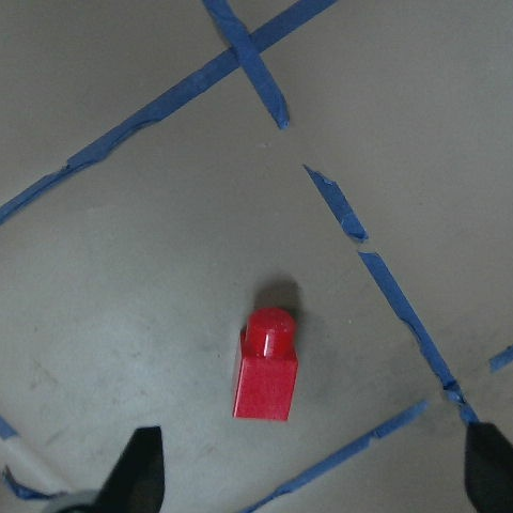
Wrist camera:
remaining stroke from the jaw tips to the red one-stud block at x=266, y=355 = 3.9 in
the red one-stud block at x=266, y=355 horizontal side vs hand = Left
